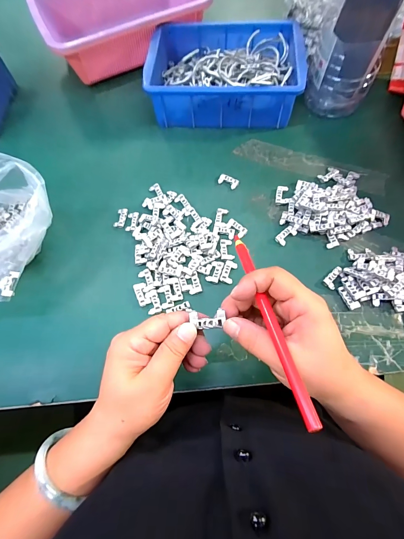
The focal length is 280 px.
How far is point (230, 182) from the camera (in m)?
0.419
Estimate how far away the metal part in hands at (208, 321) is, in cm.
22.9
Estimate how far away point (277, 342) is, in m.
0.212
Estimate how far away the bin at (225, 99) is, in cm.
46.8
